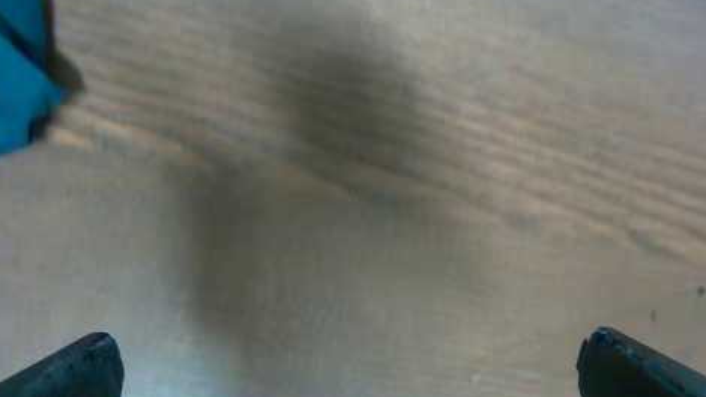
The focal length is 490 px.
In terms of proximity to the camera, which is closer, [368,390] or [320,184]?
[368,390]

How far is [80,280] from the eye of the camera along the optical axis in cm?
22.3

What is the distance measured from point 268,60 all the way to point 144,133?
77 mm

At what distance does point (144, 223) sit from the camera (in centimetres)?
23.6

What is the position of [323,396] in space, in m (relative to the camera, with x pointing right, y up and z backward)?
(-0.014, -0.093, -0.232)

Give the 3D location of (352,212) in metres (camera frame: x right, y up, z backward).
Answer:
(0.000, -0.007, -0.259)

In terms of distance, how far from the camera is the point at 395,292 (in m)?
0.252

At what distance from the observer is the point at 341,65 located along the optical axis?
0.282 meters

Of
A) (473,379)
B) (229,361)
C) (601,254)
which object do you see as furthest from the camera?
(601,254)

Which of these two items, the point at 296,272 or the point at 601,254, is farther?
the point at 601,254

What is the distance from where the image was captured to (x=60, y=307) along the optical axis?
0.717 ft

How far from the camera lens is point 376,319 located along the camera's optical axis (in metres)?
0.246

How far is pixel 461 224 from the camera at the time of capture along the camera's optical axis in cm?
27.0

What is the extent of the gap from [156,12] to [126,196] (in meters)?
0.106

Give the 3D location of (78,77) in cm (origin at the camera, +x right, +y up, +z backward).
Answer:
(-14.1, 6.2, -24.8)

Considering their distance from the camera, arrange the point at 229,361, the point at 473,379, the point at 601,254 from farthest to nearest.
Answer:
the point at 601,254 > the point at 473,379 > the point at 229,361

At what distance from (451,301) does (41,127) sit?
0.224m

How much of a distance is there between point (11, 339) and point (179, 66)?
5.95 inches

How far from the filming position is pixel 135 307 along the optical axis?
0.225 meters

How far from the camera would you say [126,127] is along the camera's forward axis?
0.247 meters

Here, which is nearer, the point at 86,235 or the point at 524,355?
the point at 86,235

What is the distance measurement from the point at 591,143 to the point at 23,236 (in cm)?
31.5

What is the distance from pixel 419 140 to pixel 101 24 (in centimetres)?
18.5
